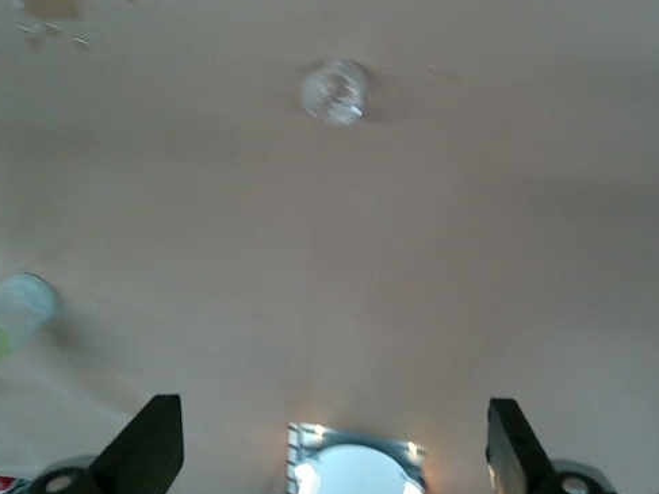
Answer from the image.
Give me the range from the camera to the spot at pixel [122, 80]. Roughly 548 mm
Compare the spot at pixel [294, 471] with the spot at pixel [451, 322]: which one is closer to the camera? The spot at pixel [451, 322]
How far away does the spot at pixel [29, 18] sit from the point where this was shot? Roughly 534 mm
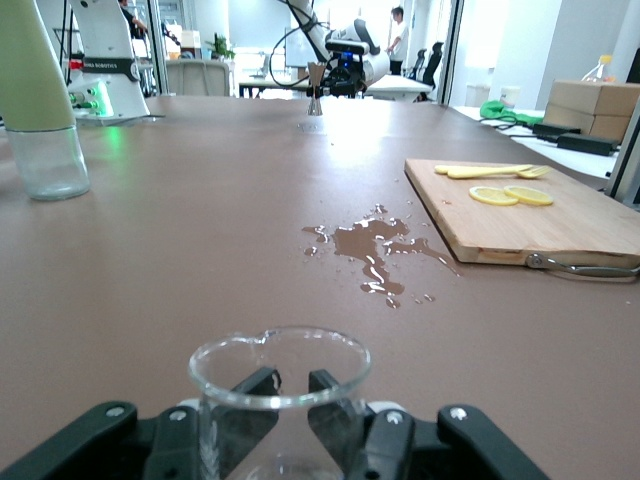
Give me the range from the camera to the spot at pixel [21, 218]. Roughly 419 mm
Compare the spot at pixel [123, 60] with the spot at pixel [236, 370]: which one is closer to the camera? The spot at pixel [236, 370]
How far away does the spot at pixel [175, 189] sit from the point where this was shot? Roughly 523 mm
